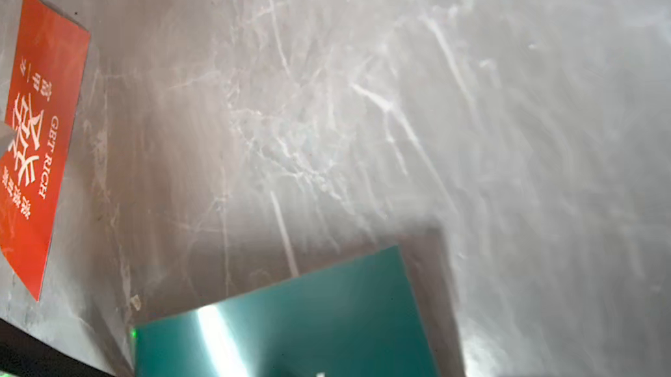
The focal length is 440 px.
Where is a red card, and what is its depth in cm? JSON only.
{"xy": [52, 42], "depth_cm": 23.0}
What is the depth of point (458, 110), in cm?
10.1
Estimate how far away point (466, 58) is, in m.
0.100
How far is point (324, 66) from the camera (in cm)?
12.4
